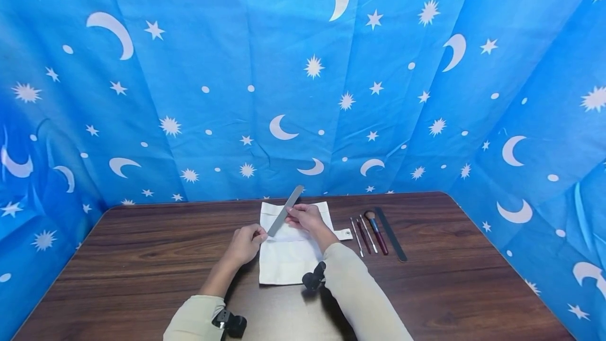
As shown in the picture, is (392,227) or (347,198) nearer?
(392,227)

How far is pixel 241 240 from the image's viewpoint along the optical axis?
0.477 m

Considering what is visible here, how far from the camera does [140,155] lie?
1.787 feet

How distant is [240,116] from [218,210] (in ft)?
1.011

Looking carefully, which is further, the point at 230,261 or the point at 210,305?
the point at 230,261

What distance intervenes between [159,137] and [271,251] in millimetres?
387

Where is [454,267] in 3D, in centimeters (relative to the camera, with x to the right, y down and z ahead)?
(35.2, 24.6, 51.6)

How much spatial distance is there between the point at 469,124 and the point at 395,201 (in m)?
0.294

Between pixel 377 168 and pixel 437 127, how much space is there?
185mm

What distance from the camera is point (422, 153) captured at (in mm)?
621

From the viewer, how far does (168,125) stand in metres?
0.497

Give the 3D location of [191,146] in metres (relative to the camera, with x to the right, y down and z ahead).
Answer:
(-0.256, -0.061, 0.539)

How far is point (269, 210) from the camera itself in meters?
0.626

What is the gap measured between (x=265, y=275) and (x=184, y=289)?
0.166 m

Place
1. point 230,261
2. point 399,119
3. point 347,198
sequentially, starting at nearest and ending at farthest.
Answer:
point 230,261 → point 399,119 → point 347,198

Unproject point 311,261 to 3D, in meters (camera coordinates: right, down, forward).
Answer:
(0.028, 0.231, 0.518)

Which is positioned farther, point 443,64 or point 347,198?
point 347,198

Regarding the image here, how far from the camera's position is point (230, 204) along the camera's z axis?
0.653m

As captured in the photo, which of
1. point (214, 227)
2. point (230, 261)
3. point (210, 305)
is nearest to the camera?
point (210, 305)

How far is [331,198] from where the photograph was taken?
684 millimetres

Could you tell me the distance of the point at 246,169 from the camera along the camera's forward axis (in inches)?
23.54

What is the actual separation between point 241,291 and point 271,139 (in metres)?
0.369

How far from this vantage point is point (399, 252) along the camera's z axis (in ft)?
1.784
